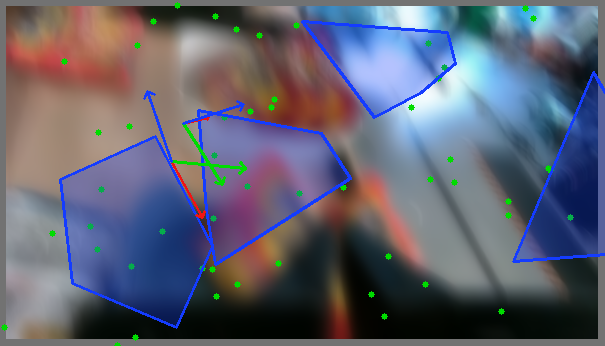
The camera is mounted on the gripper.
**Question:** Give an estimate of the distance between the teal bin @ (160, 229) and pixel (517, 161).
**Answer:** roughly 2.816 meters

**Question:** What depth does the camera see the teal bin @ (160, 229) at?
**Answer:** roughly 0.255 meters

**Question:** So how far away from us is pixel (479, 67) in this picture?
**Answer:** roughly 3.485 meters

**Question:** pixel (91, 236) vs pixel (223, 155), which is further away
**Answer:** pixel (223, 155)

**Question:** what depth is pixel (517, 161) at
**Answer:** roughly 2.428 meters

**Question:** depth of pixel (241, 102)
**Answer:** roughly 0.347 meters

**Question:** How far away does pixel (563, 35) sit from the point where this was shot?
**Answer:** roughly 4.125 meters

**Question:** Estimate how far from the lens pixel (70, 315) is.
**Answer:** roughly 0.205 meters

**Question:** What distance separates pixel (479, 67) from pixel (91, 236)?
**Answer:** roughly 4.066 meters

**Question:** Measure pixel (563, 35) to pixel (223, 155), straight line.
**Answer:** roughly 5.486 meters

